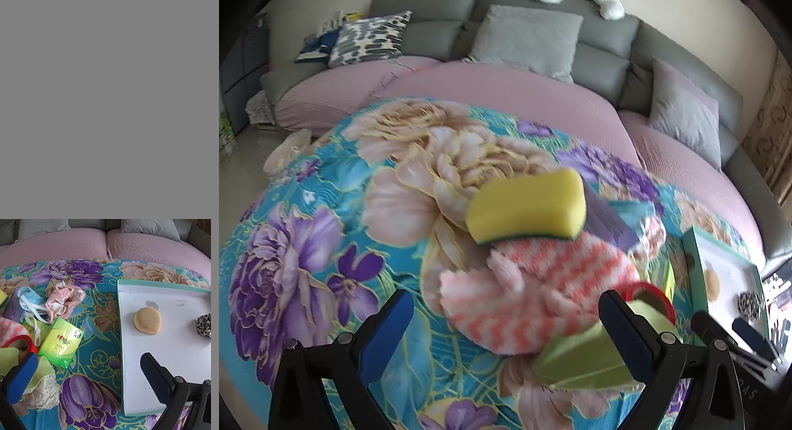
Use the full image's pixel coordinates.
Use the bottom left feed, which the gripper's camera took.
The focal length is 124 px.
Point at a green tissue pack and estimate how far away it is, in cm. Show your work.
Location: (60, 343)
Edges: (47, 335), (76, 350)
Size in the image = sqrt((76 - 47)**2 + (350 - 335)**2) = 33 px
Physical size ~ 4.5 cm
Distance from the camera = focal length * physical size / size in the image = 124 * 4.5 / 33 = 16.9 cm
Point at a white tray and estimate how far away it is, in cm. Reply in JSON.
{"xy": [176, 355], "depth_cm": 15.5}
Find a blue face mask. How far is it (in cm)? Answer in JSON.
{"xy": [29, 299], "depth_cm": 18.3}
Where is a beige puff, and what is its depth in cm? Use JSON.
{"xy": [147, 320], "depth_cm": 18.2}
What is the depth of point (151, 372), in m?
0.083
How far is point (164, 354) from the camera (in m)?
0.160
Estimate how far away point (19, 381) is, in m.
0.071
